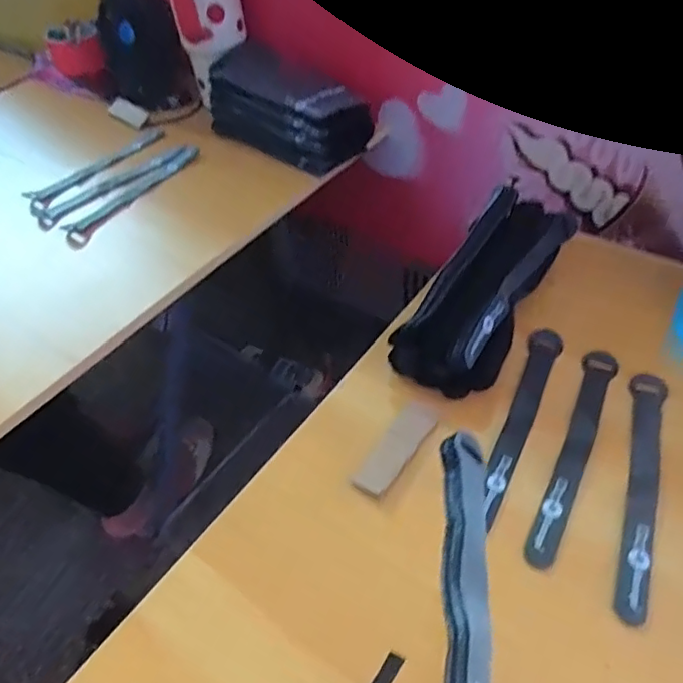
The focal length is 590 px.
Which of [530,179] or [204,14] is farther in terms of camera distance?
[204,14]

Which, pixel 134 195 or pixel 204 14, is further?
pixel 204 14

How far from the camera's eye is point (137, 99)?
96.4 centimetres

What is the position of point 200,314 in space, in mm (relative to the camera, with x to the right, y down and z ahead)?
(-264, -50, 1101)

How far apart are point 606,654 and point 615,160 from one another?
0.505m

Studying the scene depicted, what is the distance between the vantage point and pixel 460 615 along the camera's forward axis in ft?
0.792

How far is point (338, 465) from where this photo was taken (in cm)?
46.6

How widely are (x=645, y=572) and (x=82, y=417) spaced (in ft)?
3.108

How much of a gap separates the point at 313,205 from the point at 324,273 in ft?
0.462

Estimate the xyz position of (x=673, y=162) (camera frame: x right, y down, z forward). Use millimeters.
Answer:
(344, -185, 607)

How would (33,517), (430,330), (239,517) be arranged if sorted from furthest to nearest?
1. (33,517)
2. (430,330)
3. (239,517)

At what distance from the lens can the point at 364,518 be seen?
451 millimetres

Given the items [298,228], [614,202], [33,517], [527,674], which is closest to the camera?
[527,674]

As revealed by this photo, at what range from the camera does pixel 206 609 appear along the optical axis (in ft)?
1.292

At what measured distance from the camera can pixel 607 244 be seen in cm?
66.4

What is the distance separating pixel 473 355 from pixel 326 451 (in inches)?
5.50

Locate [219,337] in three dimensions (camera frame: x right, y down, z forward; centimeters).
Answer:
(-23.5, -0.7, 113.3)

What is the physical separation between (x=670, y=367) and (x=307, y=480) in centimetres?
32.0

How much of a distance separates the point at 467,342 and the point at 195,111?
0.627 metres

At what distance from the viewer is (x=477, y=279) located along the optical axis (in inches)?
19.86

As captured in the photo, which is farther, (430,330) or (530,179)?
(530,179)

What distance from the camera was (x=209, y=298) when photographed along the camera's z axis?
1.103 meters

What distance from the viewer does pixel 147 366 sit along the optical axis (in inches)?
42.58
